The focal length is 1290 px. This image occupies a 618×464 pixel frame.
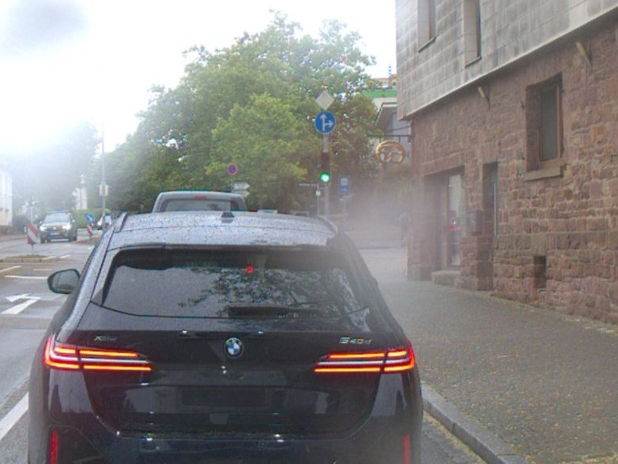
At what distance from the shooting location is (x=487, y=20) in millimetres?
20505

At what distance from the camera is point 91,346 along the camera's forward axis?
5407 millimetres

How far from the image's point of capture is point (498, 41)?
20.0 meters

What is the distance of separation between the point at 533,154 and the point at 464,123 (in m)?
3.90

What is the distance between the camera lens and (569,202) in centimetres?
1756

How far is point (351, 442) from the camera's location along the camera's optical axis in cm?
544

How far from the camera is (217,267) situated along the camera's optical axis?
5430 mm

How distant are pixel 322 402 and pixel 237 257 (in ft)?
2.29

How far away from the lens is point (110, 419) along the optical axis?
214 inches

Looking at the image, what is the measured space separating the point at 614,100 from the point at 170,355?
11.4 m

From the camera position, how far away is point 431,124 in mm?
25660

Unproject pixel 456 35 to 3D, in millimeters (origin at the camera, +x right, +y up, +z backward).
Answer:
(2552, 3237, -22384)

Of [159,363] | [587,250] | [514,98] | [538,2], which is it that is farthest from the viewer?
[514,98]

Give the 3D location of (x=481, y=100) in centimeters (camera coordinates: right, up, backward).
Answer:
(292, 213, -2196)

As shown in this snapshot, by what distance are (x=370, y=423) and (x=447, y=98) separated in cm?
1912

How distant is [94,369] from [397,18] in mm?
22736

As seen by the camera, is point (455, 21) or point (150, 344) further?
point (455, 21)

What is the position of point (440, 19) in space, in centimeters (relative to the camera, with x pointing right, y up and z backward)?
(238, 369, -2356)

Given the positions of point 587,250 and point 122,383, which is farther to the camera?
point 587,250

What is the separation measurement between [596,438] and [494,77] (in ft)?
44.0

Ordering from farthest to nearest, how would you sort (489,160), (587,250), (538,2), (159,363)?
(489,160) → (538,2) → (587,250) → (159,363)

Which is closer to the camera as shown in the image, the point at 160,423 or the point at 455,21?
the point at 160,423

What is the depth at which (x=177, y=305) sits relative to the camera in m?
5.44
